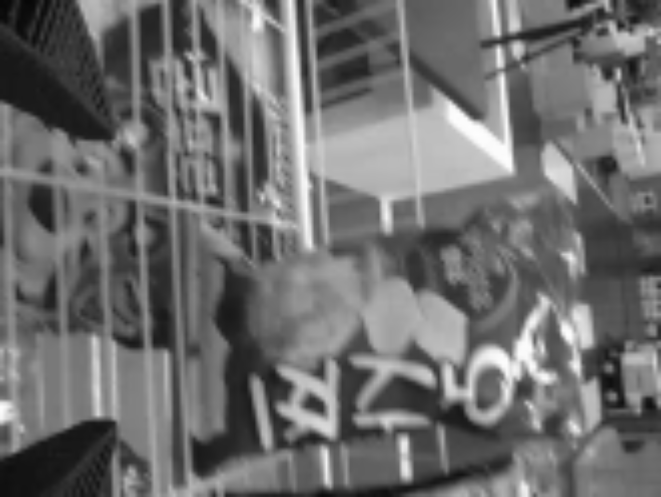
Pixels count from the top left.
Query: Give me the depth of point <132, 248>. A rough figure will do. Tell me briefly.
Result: Point <132, 248> is at a depth of 41 cm.
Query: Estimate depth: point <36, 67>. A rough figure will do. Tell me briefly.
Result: The range from the camera to point <36, 67> is 14 cm.
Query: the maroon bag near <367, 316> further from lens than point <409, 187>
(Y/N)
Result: N
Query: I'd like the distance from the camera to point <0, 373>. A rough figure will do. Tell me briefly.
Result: From where the picture was taken, point <0, 373> is about 44 cm away.
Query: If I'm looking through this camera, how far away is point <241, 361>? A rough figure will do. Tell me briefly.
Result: Along the camera's viewing axis, point <241, 361> is 30 cm out.
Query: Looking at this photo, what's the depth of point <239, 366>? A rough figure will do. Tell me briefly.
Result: Point <239, 366> has a depth from the camera of 30 cm.
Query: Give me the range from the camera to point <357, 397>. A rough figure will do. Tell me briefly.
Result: The distance from the camera to point <357, 397> is 30 cm.
